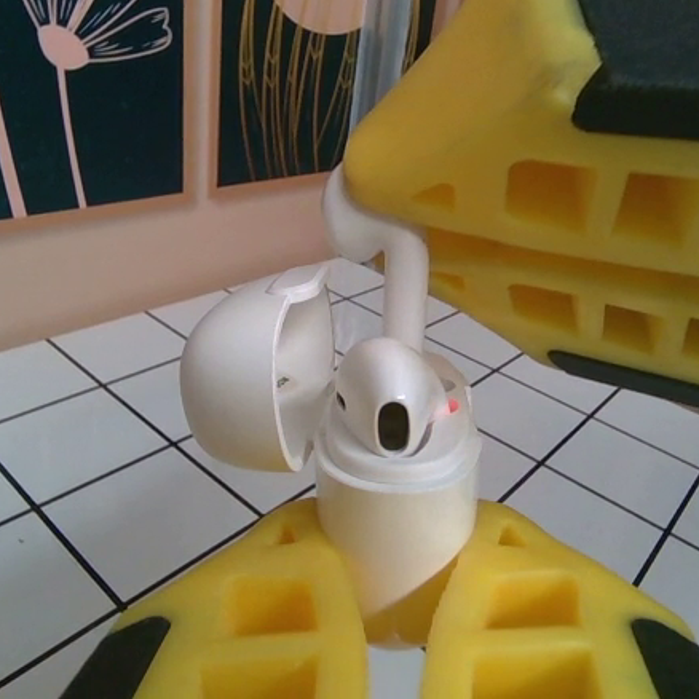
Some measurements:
Prompt: If the white earbud at (x=399, y=404) drifted to the left in the image, would it gain clearance from the lid at (x=256, y=379)?
Response: No

Prompt: Would a coin placed midway between the white earbud at (x=399, y=404) and the lid at (x=256, y=379) be on the left of the lid at (x=256, y=379) in the photo?
Response: No

